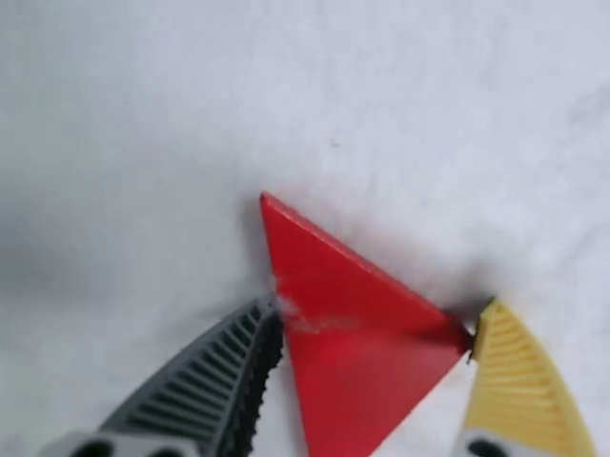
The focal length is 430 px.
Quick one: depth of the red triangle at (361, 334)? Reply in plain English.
The camera is separated from the red triangle at (361, 334) by 11.8cm.
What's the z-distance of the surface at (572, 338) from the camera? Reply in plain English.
From the lens, the surface at (572, 338) is about 11.8cm away.
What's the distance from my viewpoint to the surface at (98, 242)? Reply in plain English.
The camera sees the surface at (98, 242) at a depth of 11.0cm.
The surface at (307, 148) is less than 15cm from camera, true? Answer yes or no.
yes
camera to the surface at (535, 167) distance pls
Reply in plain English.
In this image, the depth of the surface at (535, 167) is roughly 10.4cm.
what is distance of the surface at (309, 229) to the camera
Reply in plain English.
From the viewpoint of this photo, the surface at (309, 229) is 10.8cm away.
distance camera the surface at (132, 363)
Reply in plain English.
In this image, the depth of the surface at (132, 363) is roughly 12.3cm.
